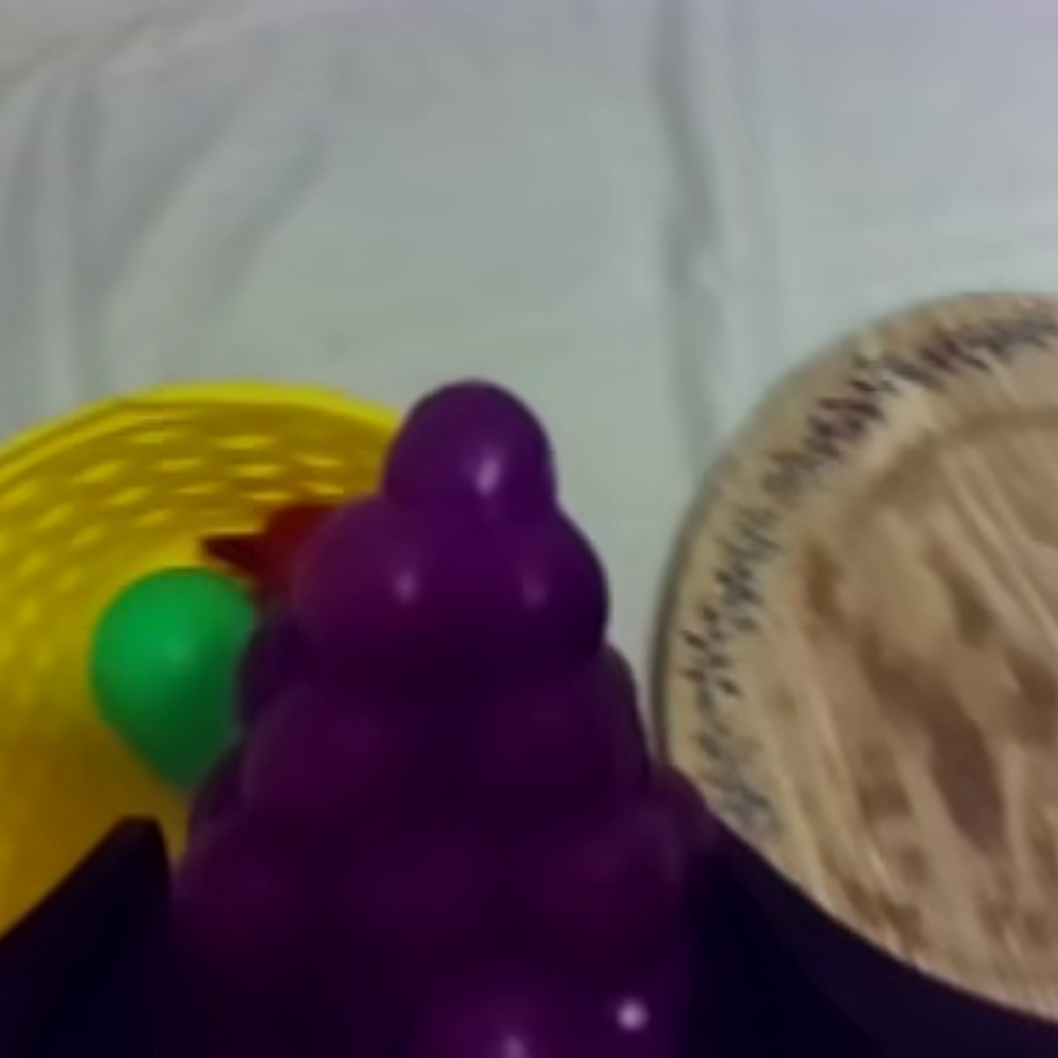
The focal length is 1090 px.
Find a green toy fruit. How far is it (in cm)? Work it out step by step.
Location: (167, 662)
Edges: (146, 764), (184, 568)
Size in pixels = sqrt((184 - 146)^2 + (764 - 568)^2) = 200 px
True size: about 7.3 cm
Distance from the camera = focal length * true size / size in pixels = 1090 * 7.3 / 200 = 39.8 cm
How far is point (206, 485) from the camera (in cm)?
37.9
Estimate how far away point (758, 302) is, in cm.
42.7
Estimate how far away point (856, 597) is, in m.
0.39
